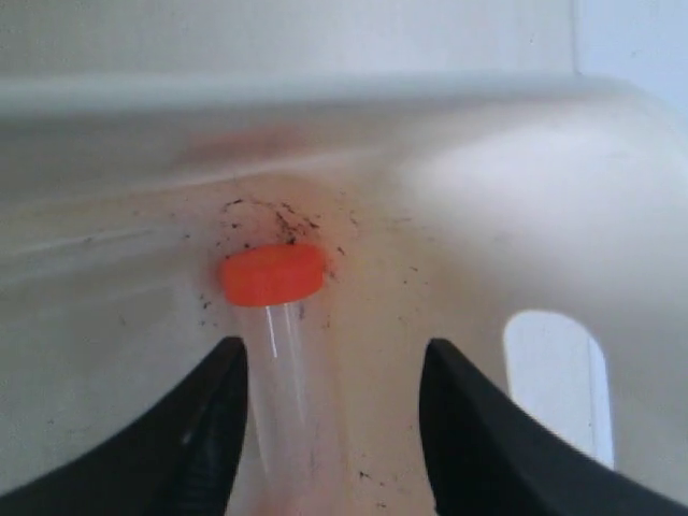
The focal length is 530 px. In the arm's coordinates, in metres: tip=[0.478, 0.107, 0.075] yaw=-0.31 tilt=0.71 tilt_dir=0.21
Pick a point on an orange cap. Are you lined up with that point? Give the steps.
Orange cap: pixel (271, 274)
Going straight down, the gripper lands at: (203, 321)
Offset right in the picture: about 0.014 m
Offset up in the picture: about 0.017 m
Picture right, in the arm's axes = (cos(yaw), sin(yaw)) = (cos(-0.31), sin(-0.31)) = (0.952, -0.305)
Picture up, in the arm's axes = (-sin(yaw), cos(yaw)) = (0.305, 0.952)
Move = offset right * picture right + offset up * picture up = 0.014 * (0.952, -0.305) + 0.017 * (0.305, 0.952) = (0.019, 0.012) m
Goal = tip + move = (0.478, 0.107) + (0.019, 0.012) = (0.497, 0.119) m
Distance to move = sqrt(0.019^2 + 0.012^2) = 0.022 m
Lined up (within 0.02 m)? 0.022 >= 0.02, so no
